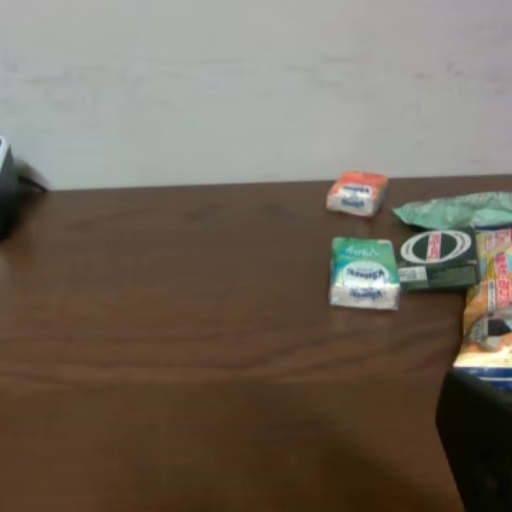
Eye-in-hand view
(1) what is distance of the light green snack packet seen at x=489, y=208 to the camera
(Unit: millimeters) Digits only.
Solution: 476
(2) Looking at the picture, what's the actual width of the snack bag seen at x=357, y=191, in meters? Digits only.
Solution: 0.056
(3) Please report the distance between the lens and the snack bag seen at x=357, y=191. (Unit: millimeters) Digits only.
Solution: 518
